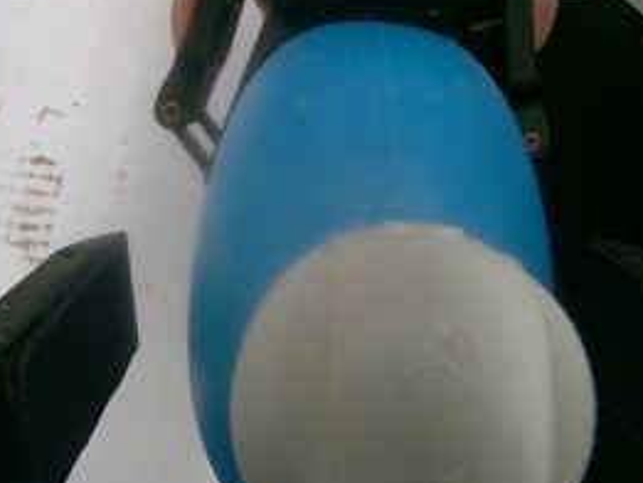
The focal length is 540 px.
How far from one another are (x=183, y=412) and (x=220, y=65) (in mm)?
283

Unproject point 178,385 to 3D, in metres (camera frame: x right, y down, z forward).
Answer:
(-0.096, 0.097, 0.356)

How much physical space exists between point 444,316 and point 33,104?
0.372 metres

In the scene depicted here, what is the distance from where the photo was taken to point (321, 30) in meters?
0.101

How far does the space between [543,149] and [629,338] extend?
56 mm

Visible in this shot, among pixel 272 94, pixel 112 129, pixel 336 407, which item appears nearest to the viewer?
pixel 336 407

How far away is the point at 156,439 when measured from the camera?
356mm

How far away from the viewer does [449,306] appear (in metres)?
0.055

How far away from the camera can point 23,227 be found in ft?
1.138

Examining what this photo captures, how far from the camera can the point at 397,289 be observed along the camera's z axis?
0.182ft

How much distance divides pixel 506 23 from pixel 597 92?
1.328 feet

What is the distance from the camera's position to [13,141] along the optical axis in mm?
346

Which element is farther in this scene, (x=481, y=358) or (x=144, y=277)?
(x=144, y=277)

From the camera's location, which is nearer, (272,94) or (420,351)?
(420,351)

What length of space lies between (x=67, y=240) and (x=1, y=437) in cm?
30.2

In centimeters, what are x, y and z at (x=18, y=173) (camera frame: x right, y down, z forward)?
(-20.4, -4.6, 34.6)

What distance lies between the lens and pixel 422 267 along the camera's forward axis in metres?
0.057

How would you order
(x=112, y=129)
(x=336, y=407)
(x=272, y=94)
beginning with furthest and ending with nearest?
1. (x=112, y=129)
2. (x=272, y=94)
3. (x=336, y=407)

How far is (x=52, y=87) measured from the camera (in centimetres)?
34.8

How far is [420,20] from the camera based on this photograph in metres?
0.114

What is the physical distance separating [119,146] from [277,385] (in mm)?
334

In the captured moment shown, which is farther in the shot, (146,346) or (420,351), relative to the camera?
(146,346)

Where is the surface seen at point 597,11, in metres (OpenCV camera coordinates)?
(0.251, -0.210, 0.490)
